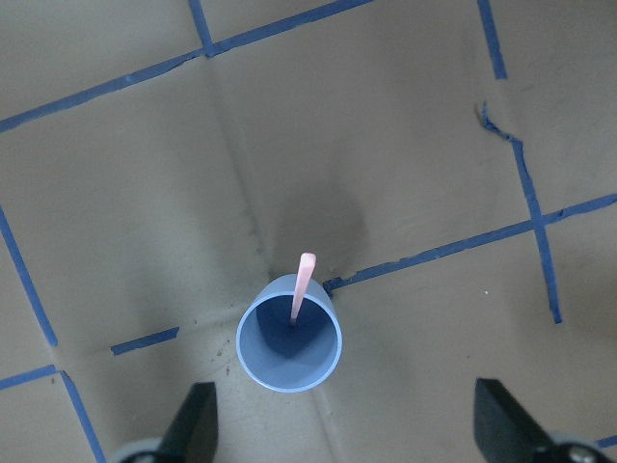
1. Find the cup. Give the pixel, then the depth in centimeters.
(x=287, y=344), 40.0 centimeters
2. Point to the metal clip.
I can't find the metal clip in this picture.
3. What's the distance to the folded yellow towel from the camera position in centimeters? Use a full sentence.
I can't see the folded yellow towel here.
